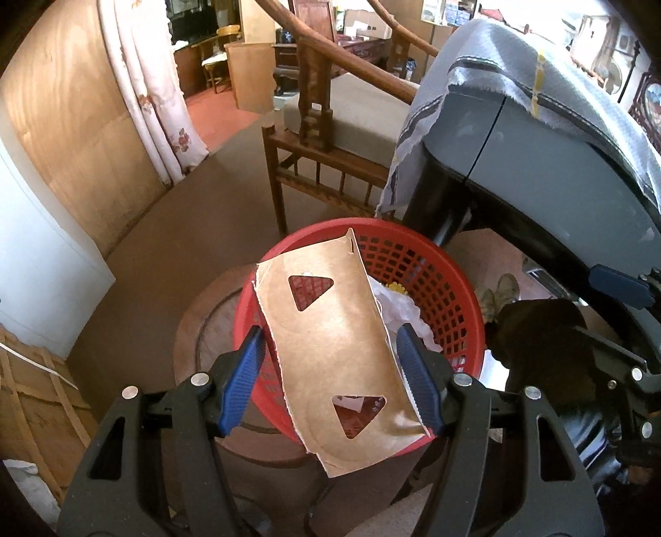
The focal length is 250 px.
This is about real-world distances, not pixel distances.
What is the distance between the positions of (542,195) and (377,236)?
6.11 inches

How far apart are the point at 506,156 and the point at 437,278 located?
13.6 cm

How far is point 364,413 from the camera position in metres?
0.099

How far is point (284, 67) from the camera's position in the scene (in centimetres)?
129.5

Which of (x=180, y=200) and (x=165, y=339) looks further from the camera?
(x=180, y=200)

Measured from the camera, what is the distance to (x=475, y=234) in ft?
3.091

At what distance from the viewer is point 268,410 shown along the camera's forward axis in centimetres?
14.9

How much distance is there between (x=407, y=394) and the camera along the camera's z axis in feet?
0.325

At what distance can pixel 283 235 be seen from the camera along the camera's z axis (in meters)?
0.915

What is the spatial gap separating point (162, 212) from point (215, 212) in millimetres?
308

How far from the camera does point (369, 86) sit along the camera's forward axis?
0.570 metres

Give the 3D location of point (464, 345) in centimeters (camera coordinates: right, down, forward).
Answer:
(11.7, 7.2, 19.6)

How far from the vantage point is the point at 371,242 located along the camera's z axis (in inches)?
9.84

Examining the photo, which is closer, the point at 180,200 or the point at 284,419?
the point at 284,419

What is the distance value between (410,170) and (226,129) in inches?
73.26

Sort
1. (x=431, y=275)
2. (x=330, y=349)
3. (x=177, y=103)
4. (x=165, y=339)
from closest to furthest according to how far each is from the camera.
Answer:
(x=330, y=349)
(x=431, y=275)
(x=165, y=339)
(x=177, y=103)

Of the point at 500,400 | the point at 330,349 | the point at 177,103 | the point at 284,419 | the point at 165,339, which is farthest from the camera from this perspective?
the point at 177,103

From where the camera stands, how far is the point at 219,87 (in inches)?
82.15

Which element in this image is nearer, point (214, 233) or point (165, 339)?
point (165, 339)

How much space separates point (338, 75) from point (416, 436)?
2.829ft

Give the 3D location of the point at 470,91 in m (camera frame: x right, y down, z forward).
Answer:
(0.073, -0.091, 0.096)

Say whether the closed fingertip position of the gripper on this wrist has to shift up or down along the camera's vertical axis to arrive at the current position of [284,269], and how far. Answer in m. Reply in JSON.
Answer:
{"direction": "up", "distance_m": 0.032}

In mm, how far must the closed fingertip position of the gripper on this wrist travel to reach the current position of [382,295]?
47

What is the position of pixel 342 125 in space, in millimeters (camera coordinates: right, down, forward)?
(22, -288, 472)

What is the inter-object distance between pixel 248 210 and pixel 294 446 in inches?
35.82

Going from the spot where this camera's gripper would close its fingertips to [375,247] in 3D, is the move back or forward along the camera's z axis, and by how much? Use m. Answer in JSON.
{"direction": "forward", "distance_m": 0.124}

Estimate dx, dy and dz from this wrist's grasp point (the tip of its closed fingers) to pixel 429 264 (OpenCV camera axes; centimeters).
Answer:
(9.4, -3.5, 10.3)
